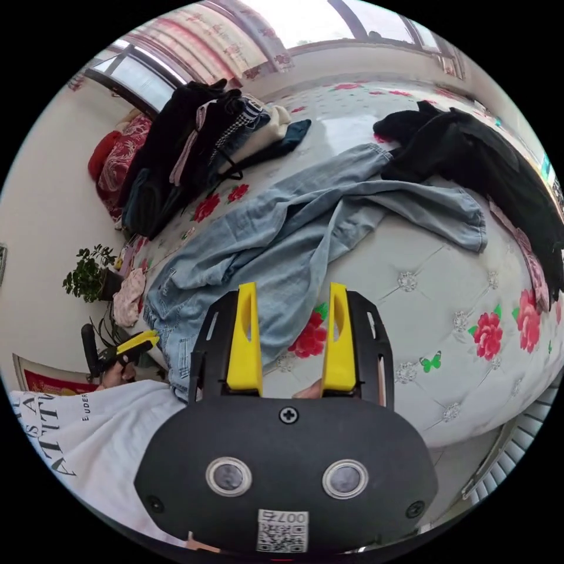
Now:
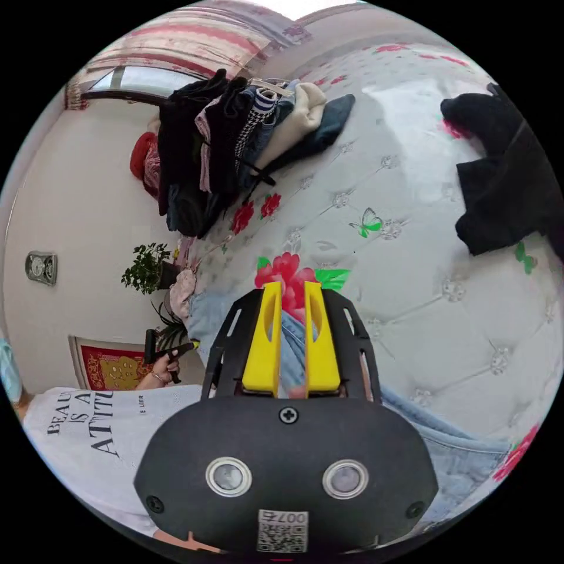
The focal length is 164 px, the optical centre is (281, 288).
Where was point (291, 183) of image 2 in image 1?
[257, 175]
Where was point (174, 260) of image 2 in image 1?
[116, 271]
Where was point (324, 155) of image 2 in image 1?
[286, 157]
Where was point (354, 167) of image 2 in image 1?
[311, 162]
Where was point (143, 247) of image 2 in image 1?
[87, 250]
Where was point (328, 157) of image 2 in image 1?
[289, 158]
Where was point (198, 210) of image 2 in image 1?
[159, 202]
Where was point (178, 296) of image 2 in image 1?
[125, 299]
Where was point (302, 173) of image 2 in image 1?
[268, 168]
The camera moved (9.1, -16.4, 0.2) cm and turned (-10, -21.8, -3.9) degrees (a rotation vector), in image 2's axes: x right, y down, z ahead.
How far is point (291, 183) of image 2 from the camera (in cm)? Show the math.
Match in image 1: (257, 175)
Lens distortion: too large to triangulate
Estimated depth: about 38.4 cm
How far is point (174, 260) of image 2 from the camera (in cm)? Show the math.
Match in image 1: (116, 271)
Lens distortion: too large to triangulate
Estimated depth: about 134.0 cm
